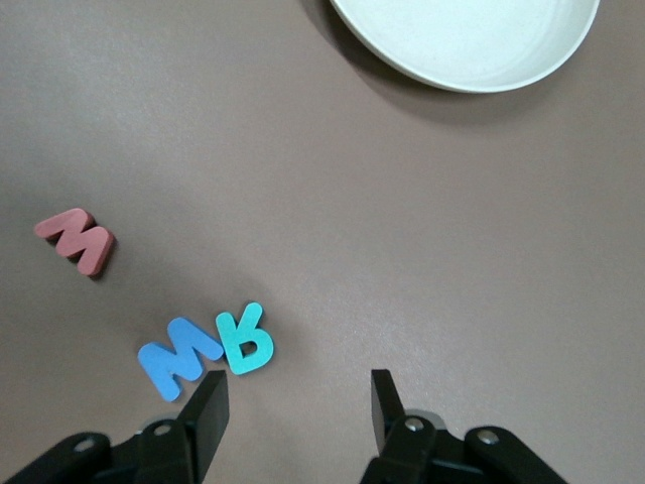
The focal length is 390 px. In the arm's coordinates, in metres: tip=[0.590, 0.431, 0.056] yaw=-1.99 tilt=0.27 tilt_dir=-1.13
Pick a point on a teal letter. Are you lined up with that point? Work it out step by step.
Teal letter: pixel (246, 339)
Spot straight below the gripper: (286, 358)
Gap right in the image ≈ -0.022 m
Gap up in the image ≈ 0.012 m
Image right, in the arm's axes = (cos(yaw), sin(yaw)) = (cos(-1.99), sin(-1.99)) = (-0.407, -0.913)
Image up, in the arm's axes = (-sin(yaw), cos(yaw)) = (0.913, -0.407)
Move = gap right × image right + gap up × image up = -0.022 × (-0.407, -0.913) + 0.012 × (0.913, -0.407) = (0.020, 0.015) m
Goal = tip + move = (0.590, 0.431) + (0.020, 0.015) = (0.610, 0.446) m
Length of the move = √(0.020² + 0.015²) = 0.025 m
Lined up (within 0.02 m)? 0.025 ≥ 0.02, so no
